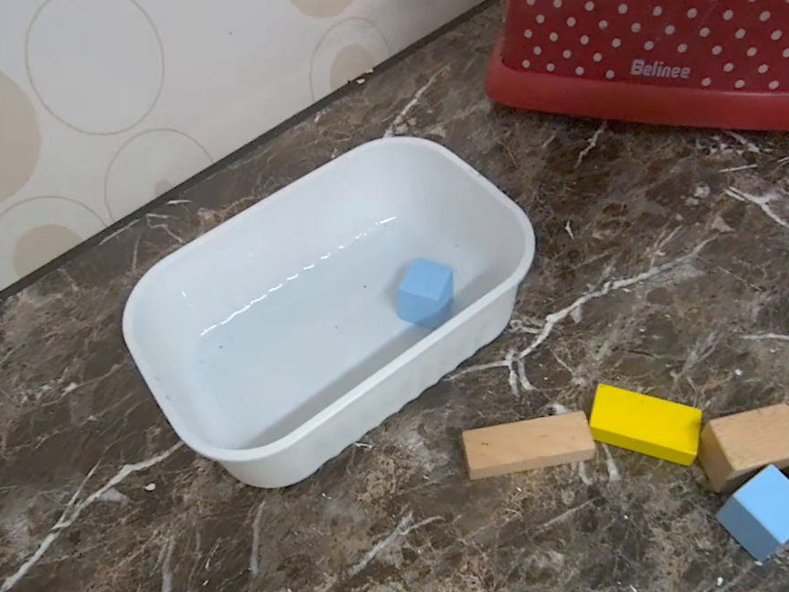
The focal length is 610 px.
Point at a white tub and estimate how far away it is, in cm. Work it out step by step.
Position in the image: (273, 347)
Opposite edges: (261, 201), (407, 401)
Span in the image = √((407 − 261)² + (401 − 201)²) = 248 px
Physical span ≈ 16.8 cm
Distance = focal length × physical span / span in the image = 610 × 16.8 / 248 = 41.3 cm
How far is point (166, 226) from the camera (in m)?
0.507
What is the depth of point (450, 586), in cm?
33.2
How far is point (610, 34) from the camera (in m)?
0.463
